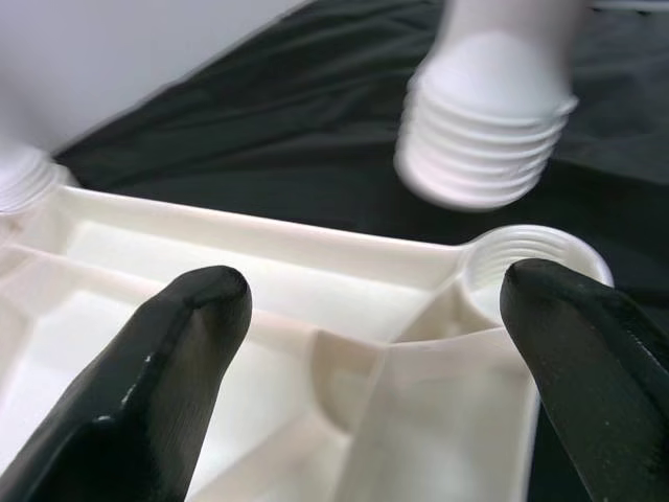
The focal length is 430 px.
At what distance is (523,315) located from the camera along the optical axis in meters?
0.09

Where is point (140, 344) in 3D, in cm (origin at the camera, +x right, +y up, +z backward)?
(-3.0, -1.4, -6.4)

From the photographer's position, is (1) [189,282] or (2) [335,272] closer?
(1) [189,282]

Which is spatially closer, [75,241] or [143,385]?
[143,385]

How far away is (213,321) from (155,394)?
23 millimetres

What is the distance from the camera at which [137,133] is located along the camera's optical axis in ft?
1.23

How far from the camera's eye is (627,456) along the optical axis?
63mm

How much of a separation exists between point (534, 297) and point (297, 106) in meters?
0.32

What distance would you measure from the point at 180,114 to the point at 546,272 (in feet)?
1.22

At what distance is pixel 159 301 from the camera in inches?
2.96

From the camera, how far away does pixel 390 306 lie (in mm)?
188

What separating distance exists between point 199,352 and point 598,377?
67 millimetres

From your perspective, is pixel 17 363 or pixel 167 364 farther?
pixel 17 363

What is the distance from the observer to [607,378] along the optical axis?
0.07 meters

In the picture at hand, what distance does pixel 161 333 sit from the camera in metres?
0.07

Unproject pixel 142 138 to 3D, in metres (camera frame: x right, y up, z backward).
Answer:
(-0.169, 0.097, -0.369)

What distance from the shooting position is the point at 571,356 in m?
0.08
